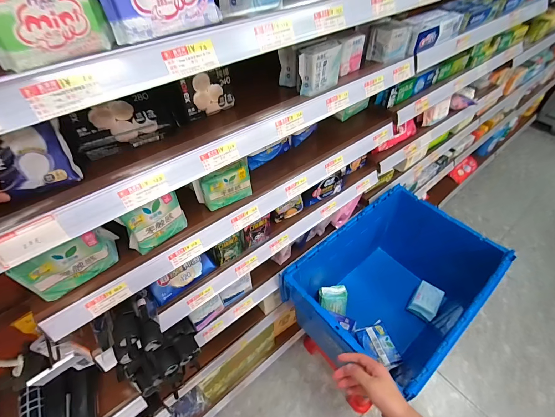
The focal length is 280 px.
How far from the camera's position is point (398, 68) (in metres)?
0.647

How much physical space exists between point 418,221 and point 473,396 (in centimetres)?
89.6

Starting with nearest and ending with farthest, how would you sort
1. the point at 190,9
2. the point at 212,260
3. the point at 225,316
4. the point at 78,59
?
the point at 78,59 < the point at 190,9 < the point at 212,260 < the point at 225,316

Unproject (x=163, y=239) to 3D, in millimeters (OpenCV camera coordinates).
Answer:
(-207, 57, 516)

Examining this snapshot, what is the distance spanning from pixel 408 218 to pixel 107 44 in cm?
114.9

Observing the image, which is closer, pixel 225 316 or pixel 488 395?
pixel 225 316

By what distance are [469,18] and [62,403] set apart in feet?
4.875

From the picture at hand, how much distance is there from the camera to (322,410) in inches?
50.67

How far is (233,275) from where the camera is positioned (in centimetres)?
70.4

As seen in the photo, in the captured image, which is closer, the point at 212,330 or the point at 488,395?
the point at 212,330

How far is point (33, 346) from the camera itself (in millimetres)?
609

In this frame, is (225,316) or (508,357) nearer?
(225,316)

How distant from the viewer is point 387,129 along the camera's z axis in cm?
79.7

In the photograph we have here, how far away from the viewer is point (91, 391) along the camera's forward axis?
0.760 meters

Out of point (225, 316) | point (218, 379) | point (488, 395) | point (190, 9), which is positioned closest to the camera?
point (190, 9)

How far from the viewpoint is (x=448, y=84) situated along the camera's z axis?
3.056ft

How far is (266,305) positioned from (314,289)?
18.3 centimetres

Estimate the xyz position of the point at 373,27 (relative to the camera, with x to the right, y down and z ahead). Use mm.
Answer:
(212, -399, 624)

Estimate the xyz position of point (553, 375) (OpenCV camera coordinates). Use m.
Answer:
(1.309, 0.792, 1.346)

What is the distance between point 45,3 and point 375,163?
2.869ft

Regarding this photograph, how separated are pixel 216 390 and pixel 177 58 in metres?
1.185

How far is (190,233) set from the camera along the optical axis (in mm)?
543

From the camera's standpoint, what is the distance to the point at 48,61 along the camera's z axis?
265mm
